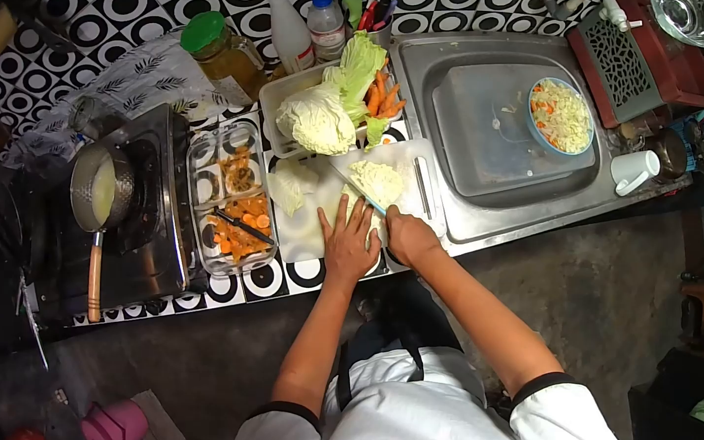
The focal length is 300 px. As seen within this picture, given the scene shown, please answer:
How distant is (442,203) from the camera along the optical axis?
57.9cm

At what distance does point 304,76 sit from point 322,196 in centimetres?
24.2

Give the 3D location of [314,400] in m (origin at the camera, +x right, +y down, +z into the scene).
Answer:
(-0.055, 0.230, 0.339)

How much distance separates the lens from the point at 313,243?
59.2 centimetres

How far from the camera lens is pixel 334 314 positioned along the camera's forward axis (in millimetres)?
483

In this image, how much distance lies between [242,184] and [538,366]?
23.40 inches

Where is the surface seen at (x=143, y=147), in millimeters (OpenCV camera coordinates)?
(-428, -146, 497)

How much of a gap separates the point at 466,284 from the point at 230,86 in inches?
21.21

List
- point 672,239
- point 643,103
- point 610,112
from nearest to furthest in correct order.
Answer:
point 643,103, point 610,112, point 672,239

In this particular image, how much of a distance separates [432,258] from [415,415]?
23.7 centimetres

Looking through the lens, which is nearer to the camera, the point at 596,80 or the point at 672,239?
the point at 596,80

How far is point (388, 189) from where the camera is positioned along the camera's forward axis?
1.894 ft

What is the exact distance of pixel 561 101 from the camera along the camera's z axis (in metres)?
0.48

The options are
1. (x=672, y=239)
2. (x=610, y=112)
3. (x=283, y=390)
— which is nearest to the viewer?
(x=283, y=390)

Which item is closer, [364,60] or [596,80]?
[364,60]

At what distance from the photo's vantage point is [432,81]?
2.121 ft

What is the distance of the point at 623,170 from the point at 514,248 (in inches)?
35.57

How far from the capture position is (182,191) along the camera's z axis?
56.1 cm

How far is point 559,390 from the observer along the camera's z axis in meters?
0.22

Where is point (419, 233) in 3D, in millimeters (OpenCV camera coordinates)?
(108, 23, 485)

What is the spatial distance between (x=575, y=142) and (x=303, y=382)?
64.2cm

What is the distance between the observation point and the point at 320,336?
43.7 cm
